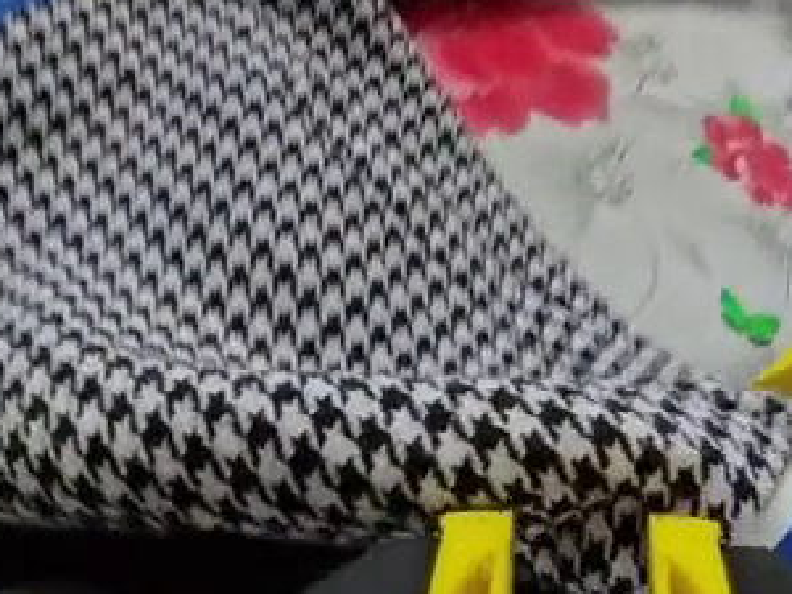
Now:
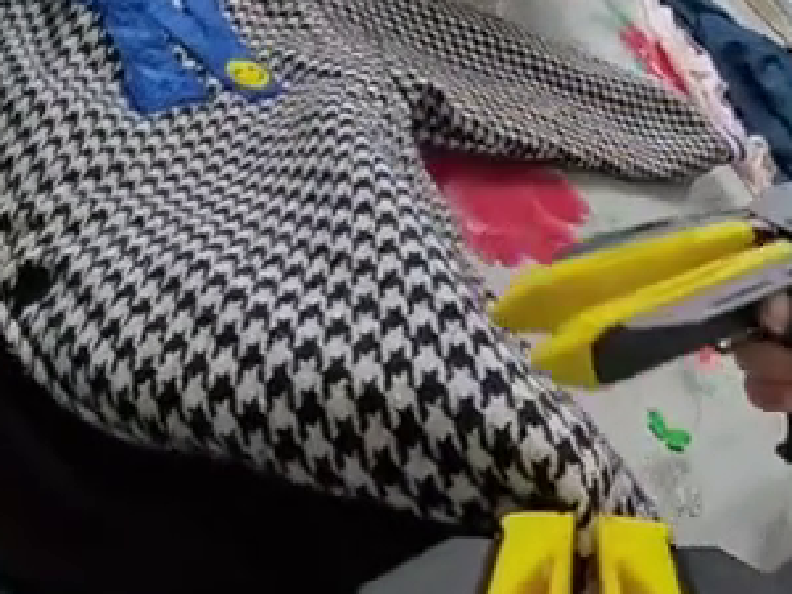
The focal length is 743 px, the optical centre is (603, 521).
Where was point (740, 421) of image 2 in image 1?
out of view
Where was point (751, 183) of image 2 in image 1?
out of view
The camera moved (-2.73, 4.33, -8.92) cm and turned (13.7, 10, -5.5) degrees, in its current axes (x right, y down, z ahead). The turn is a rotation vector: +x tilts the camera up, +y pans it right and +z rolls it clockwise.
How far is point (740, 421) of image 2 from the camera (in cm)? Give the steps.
In image 1: out of view, so can't triangulate
Depth ≈ 52.2 cm
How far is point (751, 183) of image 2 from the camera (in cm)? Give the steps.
In image 1: out of view, so can't triangulate
Depth ≈ 71.2 cm
